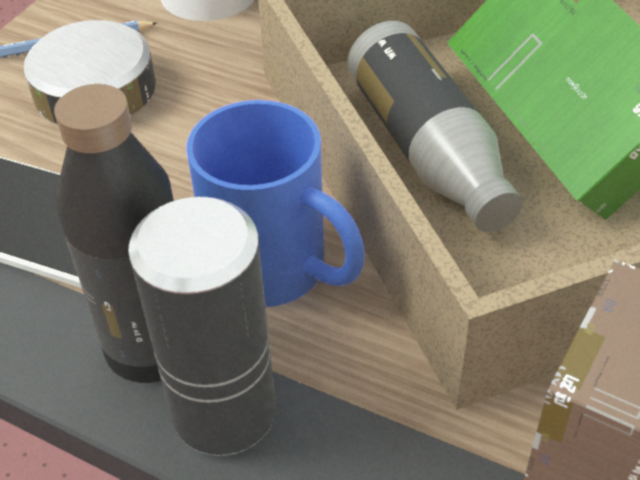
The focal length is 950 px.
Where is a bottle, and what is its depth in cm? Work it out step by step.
Position in the image: (433, 123)
Edge pixels: (403, 153), (470, 102)
Size in the image = sqrt((470 - 403)**2 + (153 - 102)**2) = 84 px
Real size ~ 5.0 cm
Distance = focal length * real size / size in the image = 950 * 5.0 / 84 = 56.5 cm
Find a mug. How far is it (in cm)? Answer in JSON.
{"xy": [279, 206], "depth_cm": 47.8}
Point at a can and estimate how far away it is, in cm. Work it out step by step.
Position in the image: (207, 321)
Edge pixels: (149, 333), (266, 320)
Size in the image = sqrt((266 - 149)**2 + (333 - 320)**2) = 118 px
Real size ~ 5.1 cm
Distance = focal length * real size / size in the image = 950 * 5.1 / 118 = 41.1 cm
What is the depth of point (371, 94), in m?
0.609
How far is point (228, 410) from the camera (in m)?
0.438
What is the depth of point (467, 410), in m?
0.484
